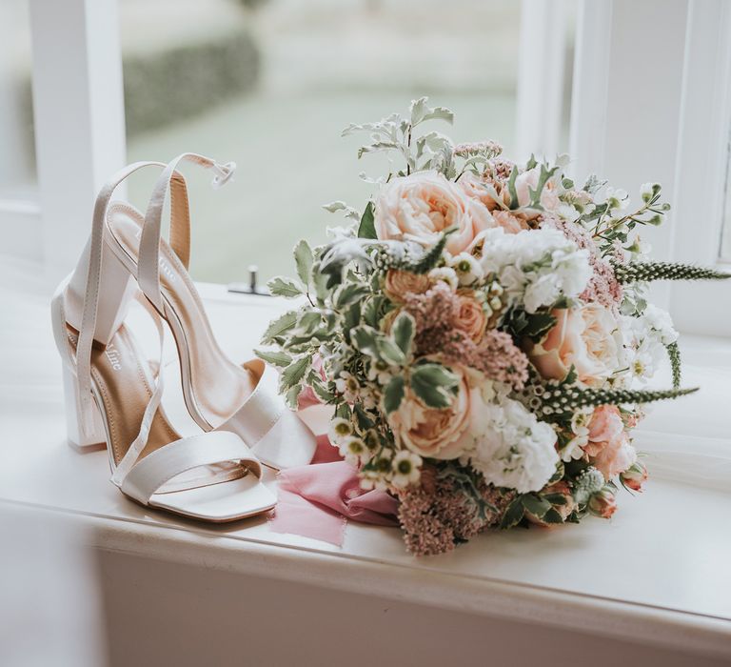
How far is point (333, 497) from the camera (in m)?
0.898
